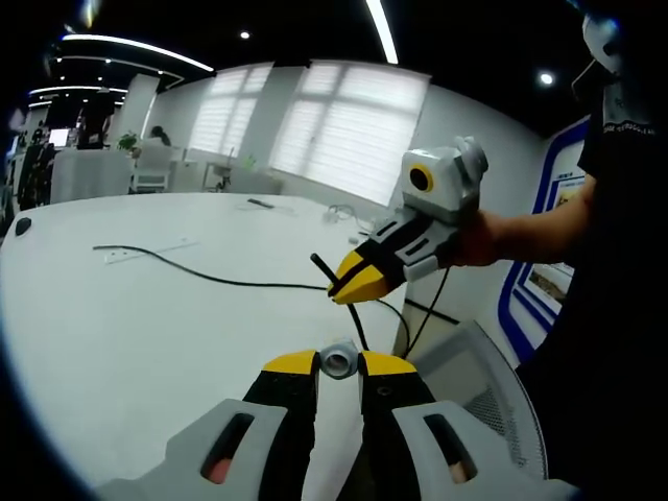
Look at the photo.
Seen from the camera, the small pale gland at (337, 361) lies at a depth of 5 inches.
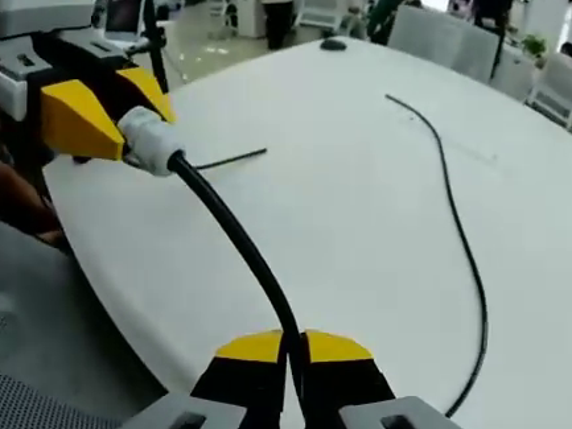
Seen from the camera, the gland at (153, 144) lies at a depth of 4 inches.
